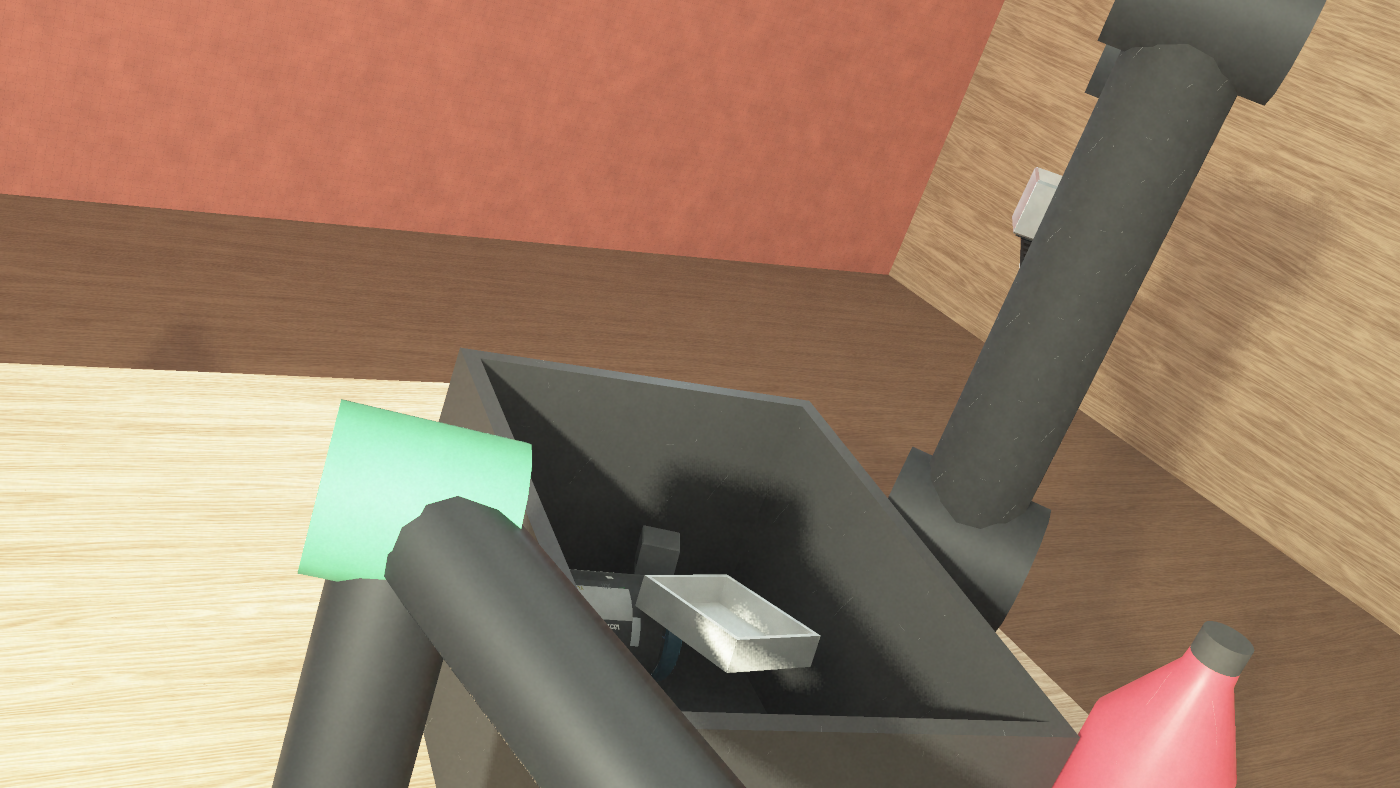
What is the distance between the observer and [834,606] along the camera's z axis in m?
1.007

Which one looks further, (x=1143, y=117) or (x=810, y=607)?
(x=810, y=607)

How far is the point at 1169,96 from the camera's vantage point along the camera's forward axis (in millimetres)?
869

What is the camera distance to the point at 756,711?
3.512ft

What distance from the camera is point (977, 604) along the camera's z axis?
3.307 ft

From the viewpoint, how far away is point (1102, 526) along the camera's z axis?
3.266 meters

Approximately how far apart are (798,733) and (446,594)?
11.28 inches

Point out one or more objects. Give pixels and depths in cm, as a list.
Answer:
- block [657,552]: 104.7 cm

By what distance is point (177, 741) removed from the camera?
0.843m

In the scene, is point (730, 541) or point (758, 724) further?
point (730, 541)

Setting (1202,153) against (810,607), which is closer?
(1202,153)

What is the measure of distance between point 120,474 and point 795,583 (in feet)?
1.806

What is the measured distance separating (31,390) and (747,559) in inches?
24.74

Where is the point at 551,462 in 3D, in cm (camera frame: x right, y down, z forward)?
(-11.5, 5.3, 103.2)

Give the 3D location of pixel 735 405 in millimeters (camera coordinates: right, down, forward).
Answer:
(28, 9, 1064)

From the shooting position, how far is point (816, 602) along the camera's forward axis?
1.030 meters

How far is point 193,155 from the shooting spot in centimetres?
305.5

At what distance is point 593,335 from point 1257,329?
1.788 m
